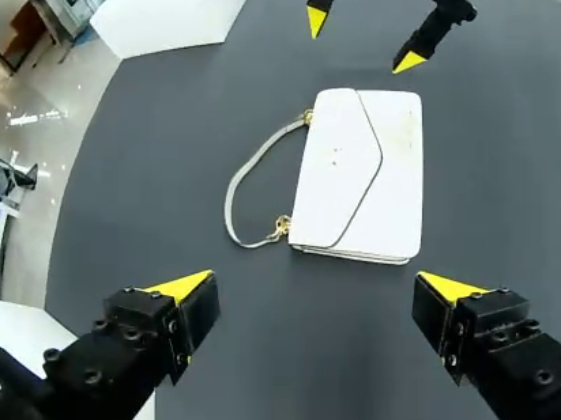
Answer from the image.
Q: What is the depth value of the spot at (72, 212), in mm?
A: 451 mm
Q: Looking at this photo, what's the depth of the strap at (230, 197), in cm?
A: 38.2 cm
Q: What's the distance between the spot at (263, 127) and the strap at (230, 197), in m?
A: 0.114 m
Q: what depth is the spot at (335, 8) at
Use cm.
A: 46.0 cm
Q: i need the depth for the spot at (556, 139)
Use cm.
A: 29.4 cm
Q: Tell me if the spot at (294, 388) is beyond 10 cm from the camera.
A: yes
